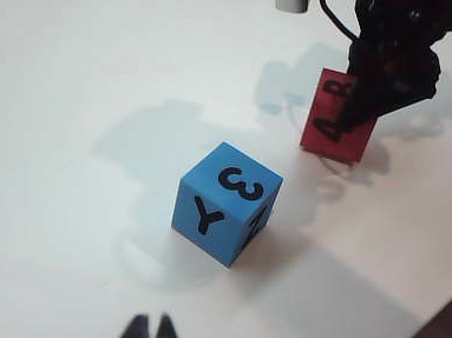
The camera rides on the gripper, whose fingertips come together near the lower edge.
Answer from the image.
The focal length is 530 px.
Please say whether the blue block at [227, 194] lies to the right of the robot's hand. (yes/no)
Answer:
Yes.
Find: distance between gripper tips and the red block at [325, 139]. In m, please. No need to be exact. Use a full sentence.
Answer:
The gap from the gripper tips to the red block at [325, 139] is around 0.37 m.
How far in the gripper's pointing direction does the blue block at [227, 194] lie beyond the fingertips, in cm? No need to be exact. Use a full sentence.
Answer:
For the fingertips to be even with the blue block at [227, 194], the arm must advance 21 cm.
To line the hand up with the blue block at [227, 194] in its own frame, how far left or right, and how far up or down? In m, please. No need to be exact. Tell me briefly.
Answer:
The gripper should go 0.02 m right and 0.12 m down.
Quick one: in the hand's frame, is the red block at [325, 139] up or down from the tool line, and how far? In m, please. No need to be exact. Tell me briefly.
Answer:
It's 0.15 m down in the gripper's frame.
